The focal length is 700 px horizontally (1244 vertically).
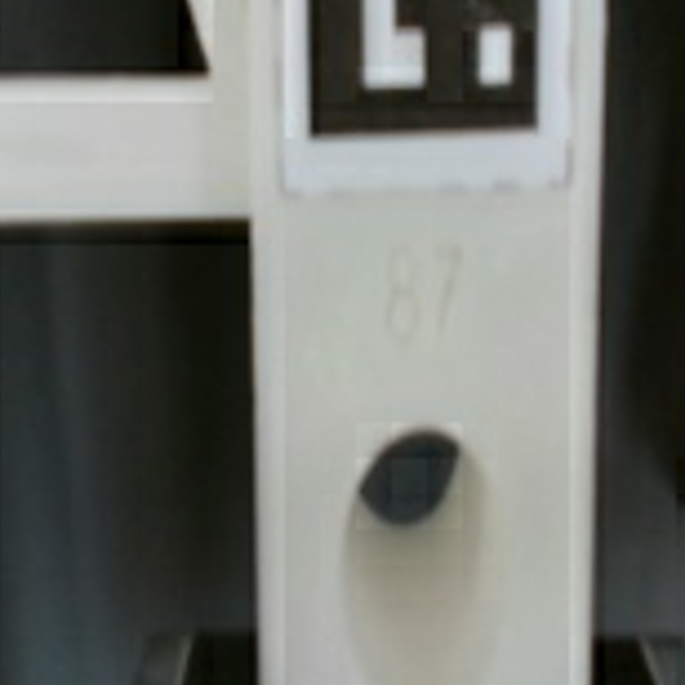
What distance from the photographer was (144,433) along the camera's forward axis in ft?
0.443

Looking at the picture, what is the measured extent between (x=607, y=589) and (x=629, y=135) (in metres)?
0.050

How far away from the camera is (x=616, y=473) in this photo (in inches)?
5.33

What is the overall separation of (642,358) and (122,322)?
0.098 meters

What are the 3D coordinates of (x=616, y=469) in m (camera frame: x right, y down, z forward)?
(0.053, 0.014, 0.135)

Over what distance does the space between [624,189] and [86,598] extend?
11.1 cm

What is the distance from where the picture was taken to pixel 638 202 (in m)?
0.129

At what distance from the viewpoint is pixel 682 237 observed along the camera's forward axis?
0.426 feet

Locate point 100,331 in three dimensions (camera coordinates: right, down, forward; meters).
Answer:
(-0.045, -0.001, 0.133)

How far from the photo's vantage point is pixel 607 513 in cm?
13.6

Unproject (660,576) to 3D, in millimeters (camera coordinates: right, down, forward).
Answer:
(63, 26, 138)

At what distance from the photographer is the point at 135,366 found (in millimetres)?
134

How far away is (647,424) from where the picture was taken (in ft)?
0.440

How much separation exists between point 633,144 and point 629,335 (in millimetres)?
20

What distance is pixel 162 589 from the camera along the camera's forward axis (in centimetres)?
13.9

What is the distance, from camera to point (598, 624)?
0.139 metres
